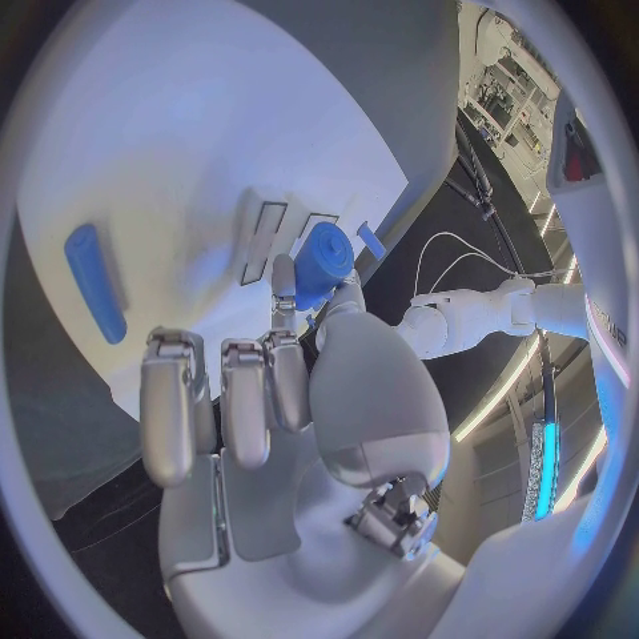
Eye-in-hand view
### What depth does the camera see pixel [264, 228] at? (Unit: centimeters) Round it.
roughly 10 cm

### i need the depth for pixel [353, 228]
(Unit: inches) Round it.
roughly 9 in

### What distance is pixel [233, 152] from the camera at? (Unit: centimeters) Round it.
roughly 6 cm

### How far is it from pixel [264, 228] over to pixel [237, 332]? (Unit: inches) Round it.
roughly 5 in

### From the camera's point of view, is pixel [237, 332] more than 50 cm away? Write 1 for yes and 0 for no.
0

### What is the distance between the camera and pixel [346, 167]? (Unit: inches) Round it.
roughly 5 in

